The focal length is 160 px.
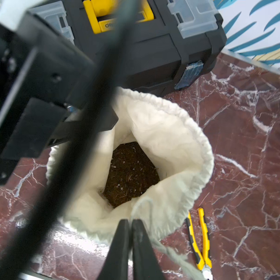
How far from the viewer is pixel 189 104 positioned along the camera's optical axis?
0.484 meters

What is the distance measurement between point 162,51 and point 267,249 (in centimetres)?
53.1

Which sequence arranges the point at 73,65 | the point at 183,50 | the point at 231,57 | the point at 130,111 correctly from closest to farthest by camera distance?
the point at 73,65 → the point at 130,111 → the point at 183,50 → the point at 231,57

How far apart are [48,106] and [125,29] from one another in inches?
11.39

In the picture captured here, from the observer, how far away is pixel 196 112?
19.03 inches

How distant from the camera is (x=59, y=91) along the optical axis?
60 millimetres

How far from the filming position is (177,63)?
1.038 ft

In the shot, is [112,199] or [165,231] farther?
[112,199]

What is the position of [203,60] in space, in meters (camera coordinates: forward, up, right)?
(0.347, 0.159, 0.135)

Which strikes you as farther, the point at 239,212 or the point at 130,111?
the point at 239,212

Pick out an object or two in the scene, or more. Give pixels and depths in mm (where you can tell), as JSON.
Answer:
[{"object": "black toolbox", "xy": [152, 53], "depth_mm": 288}, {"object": "white cord", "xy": [174, 255]}]

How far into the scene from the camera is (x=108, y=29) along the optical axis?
0.282 metres

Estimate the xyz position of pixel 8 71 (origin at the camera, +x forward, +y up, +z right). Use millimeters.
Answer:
(61, 26, -55)

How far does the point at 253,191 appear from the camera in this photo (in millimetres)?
463

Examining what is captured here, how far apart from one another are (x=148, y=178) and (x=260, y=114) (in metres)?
0.404

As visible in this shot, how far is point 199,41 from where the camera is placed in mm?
311

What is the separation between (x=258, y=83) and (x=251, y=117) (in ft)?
0.403

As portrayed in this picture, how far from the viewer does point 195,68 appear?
0.350 m
